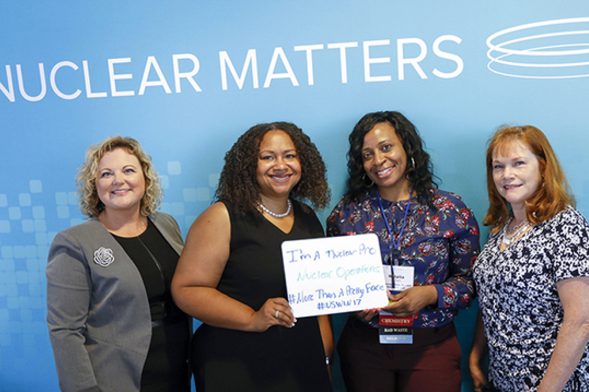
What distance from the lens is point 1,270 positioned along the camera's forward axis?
97.5 inches

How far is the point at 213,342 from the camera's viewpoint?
168cm

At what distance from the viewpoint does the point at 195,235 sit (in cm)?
161

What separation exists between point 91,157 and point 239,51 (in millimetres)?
971

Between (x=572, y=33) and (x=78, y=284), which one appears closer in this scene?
(x=78, y=284)

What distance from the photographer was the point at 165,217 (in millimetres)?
1986

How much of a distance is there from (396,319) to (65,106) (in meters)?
2.18

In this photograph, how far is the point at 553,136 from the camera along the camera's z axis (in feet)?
6.82

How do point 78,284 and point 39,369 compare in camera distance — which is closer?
point 78,284

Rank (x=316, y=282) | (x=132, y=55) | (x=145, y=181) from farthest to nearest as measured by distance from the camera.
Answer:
(x=132, y=55), (x=145, y=181), (x=316, y=282)

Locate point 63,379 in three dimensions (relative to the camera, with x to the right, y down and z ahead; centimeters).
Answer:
(-94, 75, 162)

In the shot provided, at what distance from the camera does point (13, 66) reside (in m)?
2.34

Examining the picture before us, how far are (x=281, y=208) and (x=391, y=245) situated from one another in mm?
542

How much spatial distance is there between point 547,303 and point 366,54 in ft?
4.77

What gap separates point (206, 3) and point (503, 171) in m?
1.75

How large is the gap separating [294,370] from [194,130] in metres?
1.39

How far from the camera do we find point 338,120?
219 cm

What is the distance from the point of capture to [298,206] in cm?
187

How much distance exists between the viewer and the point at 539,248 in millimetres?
1537

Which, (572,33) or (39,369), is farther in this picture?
(39,369)

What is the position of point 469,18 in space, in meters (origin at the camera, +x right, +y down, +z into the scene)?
(0.92, -0.94, 2.07)

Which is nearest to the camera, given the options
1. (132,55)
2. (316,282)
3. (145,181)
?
(316,282)

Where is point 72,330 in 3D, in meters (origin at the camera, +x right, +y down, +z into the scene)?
(-0.90, 0.55, 1.62)
